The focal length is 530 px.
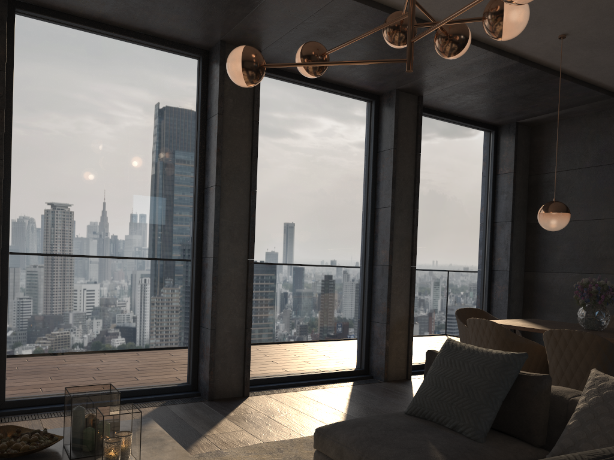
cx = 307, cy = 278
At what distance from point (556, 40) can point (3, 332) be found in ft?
15.8

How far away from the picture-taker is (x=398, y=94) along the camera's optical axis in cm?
541

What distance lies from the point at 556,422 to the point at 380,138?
3.79 metres

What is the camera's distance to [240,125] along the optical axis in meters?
4.53

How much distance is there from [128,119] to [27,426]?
2.45m

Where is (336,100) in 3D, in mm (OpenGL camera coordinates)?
(295, 1807, -5364)

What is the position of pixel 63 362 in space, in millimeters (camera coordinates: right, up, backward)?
(-1891, -654, -4109)

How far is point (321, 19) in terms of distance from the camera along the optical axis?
3.95 m

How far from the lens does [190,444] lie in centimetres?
337

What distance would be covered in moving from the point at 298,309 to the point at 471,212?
2.69 metres

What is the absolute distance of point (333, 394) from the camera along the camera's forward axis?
4840 mm

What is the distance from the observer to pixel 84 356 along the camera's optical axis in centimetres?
419

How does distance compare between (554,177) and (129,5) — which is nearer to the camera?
(129,5)

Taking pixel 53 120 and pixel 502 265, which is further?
pixel 502 265

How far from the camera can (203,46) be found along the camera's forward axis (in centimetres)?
452

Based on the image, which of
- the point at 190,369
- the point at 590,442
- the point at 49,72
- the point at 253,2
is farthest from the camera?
the point at 190,369

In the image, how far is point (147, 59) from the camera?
436 cm

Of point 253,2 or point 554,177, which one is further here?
point 554,177

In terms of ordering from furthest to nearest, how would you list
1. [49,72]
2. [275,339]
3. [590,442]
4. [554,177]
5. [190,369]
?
[554,177] > [275,339] > [190,369] > [49,72] > [590,442]

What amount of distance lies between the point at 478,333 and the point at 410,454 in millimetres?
1742

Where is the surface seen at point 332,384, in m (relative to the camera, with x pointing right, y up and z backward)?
(0.25, -1.05, -5.22)

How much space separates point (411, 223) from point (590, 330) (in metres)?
2.21

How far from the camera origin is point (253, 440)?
348cm
